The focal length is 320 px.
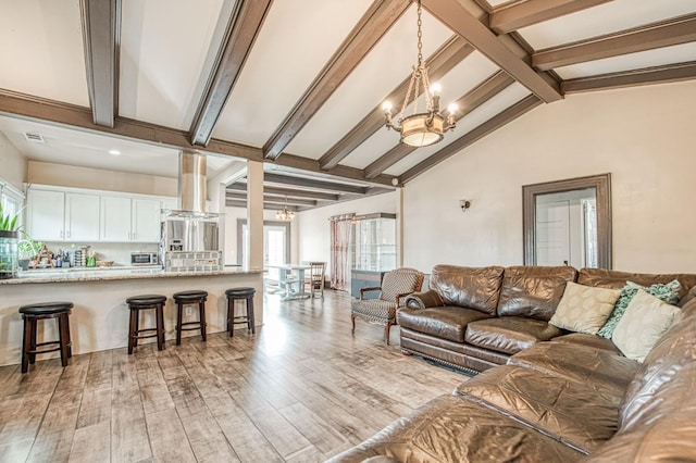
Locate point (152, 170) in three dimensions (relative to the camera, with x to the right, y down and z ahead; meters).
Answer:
(-3.72, -1.17, 6.18)

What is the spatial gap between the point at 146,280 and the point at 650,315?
513cm

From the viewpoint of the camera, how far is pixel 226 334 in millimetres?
4668

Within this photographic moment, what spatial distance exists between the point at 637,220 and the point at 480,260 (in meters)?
2.22

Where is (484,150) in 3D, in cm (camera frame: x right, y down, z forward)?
(242, -144, 576)

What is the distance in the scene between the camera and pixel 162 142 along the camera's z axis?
4.30m

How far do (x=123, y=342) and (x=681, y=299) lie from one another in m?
5.74

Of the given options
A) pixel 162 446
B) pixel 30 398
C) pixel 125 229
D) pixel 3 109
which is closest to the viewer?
pixel 162 446

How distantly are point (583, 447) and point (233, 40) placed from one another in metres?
3.59

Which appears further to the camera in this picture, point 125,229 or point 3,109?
point 125,229

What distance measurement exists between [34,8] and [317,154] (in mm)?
3719

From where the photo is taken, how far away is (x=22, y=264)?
479 cm

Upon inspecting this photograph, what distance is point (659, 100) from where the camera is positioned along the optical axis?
4062mm

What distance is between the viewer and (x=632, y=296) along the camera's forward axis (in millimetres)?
2697

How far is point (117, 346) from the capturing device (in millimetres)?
4035

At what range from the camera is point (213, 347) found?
4086 mm

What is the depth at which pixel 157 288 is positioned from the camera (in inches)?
170

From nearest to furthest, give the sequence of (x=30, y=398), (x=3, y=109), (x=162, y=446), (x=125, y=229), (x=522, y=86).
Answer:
(x=162, y=446), (x=30, y=398), (x=3, y=109), (x=522, y=86), (x=125, y=229)

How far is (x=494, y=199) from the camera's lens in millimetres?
5625

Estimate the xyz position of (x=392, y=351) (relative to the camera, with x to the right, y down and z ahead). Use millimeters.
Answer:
(534, 1456, 3932)

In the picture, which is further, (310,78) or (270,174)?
(270,174)

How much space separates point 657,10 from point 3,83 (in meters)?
6.33

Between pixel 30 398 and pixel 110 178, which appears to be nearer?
pixel 30 398
